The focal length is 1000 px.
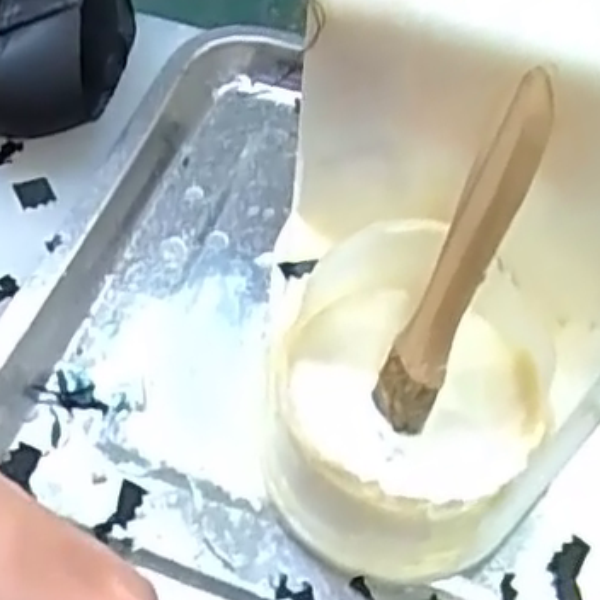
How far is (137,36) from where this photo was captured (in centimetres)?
52.5

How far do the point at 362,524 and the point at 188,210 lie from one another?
6.99 inches

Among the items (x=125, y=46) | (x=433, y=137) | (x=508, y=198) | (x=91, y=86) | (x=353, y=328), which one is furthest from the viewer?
(x=125, y=46)

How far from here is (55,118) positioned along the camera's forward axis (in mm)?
456

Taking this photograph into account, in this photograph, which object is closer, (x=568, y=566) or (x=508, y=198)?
(x=508, y=198)

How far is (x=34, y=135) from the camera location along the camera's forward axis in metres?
0.461

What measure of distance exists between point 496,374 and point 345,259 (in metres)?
0.068

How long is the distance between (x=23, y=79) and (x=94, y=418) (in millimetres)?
166

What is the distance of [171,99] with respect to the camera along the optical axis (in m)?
0.472

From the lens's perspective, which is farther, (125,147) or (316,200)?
(125,147)

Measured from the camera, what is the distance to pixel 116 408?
1.284 feet

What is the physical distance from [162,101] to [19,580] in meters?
0.291

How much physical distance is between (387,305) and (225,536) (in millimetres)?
100

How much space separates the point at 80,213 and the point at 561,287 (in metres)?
0.199

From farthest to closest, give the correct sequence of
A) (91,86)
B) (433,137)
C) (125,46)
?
(125,46) → (91,86) → (433,137)

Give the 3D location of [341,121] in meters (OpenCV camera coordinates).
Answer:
(0.014, -0.060, 0.339)

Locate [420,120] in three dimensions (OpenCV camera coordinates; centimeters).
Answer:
(3.8, -5.8, 32.3)

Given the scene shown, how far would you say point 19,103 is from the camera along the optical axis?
0.446 m

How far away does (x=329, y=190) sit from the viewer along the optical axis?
0.369 m

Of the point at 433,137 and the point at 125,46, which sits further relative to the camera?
the point at 125,46

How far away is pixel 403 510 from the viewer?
0.322 meters

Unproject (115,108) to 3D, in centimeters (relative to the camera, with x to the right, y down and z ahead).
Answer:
(-9.0, -9.4, 48.1)

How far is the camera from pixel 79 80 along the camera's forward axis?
465 mm
